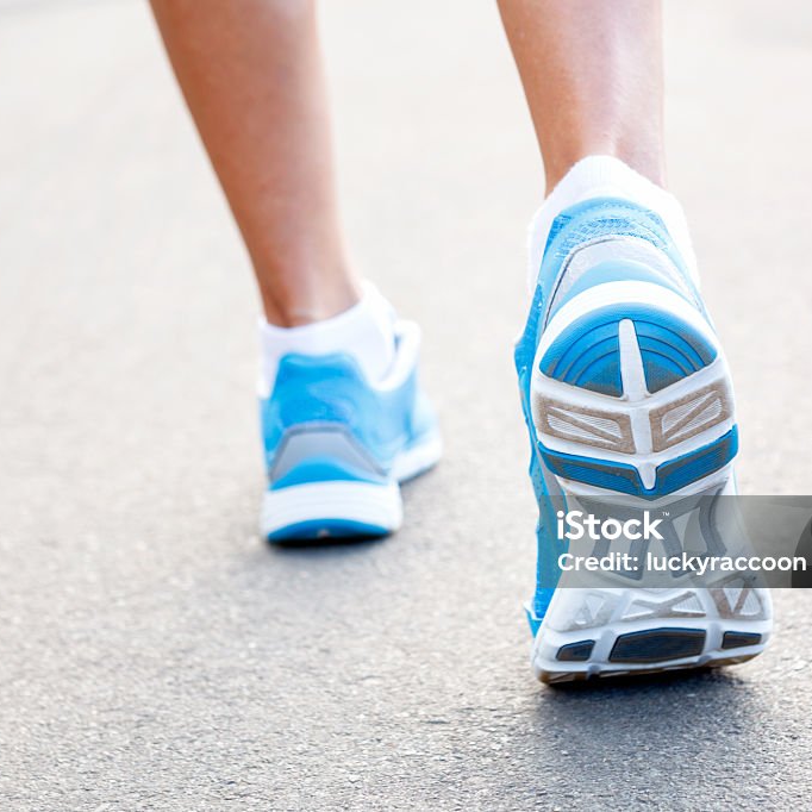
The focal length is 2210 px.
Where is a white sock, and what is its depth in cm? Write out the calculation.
Pixel: (609, 187)
Opposite edges: (539, 206), (681, 207)
Apparent span = sqrt((681 - 539)^2 + (207 - 206)^2) = 142 px
Actual span: about 5.9 cm
Depth = focal length * actual span / apparent span = 2210 * 5.9 / 142 = 91.8 cm
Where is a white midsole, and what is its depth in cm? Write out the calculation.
Pixel: (332, 505)
Opposite edges: (263, 507), (401, 503)
Apparent span = sqrt((401 - 263)^2 + (507 - 503)^2) = 138 px
Actual span: about 7.2 cm
Depth = focal length * actual span / apparent span = 2210 * 7.2 / 138 = 115.3 cm
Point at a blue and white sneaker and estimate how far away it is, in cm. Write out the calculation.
Pixel: (625, 423)
Opposite edges: (604, 160), (647, 668)
Apparent span = sqrt((647 - 604)^2 + (668 - 160)^2) = 510 px
Actual span: about 20.4 cm
Depth = focal length * actual span / apparent span = 2210 * 20.4 / 510 = 88.4 cm
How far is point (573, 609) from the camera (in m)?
0.921
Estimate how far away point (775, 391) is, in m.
1.336
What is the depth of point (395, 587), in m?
1.096
